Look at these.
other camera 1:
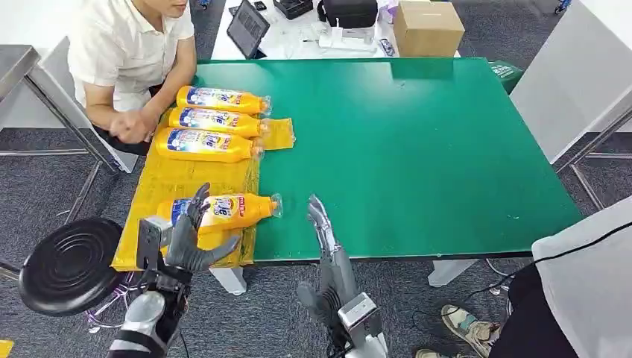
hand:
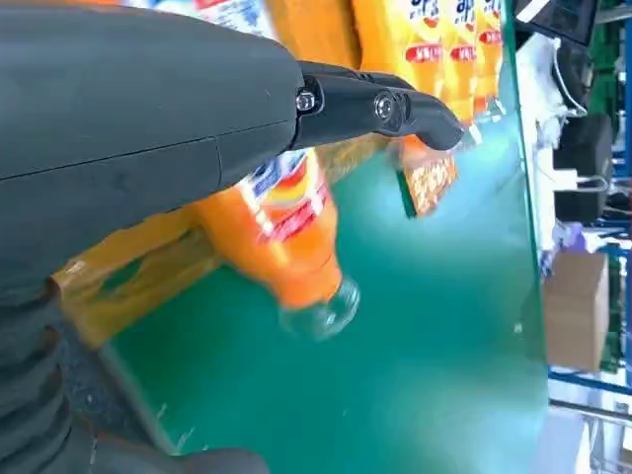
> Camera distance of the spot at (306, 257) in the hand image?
26.5 cm
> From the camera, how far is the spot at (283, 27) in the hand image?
33.3 cm
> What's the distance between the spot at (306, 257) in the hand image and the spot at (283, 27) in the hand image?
19.0 cm
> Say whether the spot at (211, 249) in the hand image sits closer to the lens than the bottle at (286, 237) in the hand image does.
no
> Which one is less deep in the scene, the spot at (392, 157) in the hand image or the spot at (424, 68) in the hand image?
the spot at (424, 68) in the hand image
